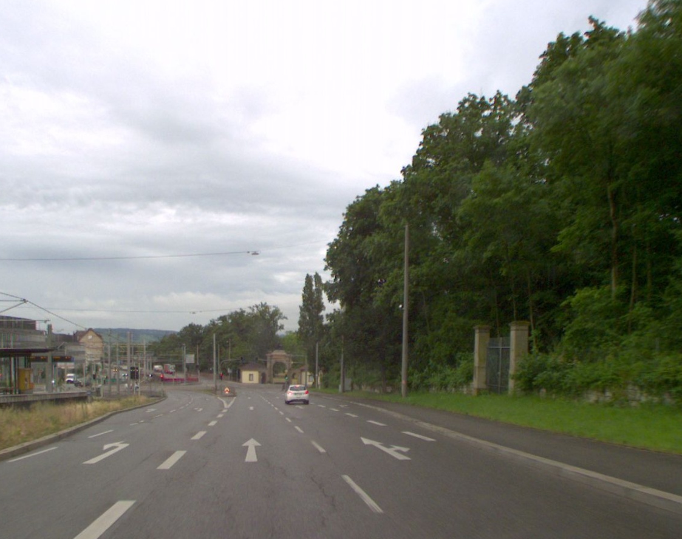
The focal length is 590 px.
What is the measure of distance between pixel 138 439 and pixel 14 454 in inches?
188

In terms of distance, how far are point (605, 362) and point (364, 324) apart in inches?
1177

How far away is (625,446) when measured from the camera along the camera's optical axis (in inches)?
507

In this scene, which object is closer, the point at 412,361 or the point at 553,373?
the point at 553,373

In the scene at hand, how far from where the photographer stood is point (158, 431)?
1965cm

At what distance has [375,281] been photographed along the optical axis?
54701 millimetres

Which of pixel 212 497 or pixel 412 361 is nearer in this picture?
pixel 212 497

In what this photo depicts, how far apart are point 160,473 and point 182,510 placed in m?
3.31

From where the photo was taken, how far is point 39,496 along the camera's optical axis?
755 cm

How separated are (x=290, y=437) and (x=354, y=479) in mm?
7930

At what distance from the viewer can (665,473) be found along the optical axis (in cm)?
924

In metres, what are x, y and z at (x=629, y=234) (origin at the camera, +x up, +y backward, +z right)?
(1.29, -29.83, 12.82)

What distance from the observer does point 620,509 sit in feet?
23.8

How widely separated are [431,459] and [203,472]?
4800 millimetres

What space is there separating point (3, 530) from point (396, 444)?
10.8 meters

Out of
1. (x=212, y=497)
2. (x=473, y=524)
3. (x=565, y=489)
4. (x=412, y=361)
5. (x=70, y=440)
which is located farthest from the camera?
(x=412, y=361)

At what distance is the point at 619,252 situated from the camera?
94.6ft

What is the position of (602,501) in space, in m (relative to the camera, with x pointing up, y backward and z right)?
(-3.00, -7.83, 3.36)

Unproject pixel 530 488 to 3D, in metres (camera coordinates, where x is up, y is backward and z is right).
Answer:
(-3.13, -8.57, 2.69)

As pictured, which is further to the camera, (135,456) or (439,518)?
(135,456)

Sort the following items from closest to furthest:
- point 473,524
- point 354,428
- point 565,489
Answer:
point 473,524 → point 565,489 → point 354,428

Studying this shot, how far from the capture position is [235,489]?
8261 mm

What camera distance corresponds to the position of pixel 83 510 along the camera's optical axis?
22.1ft
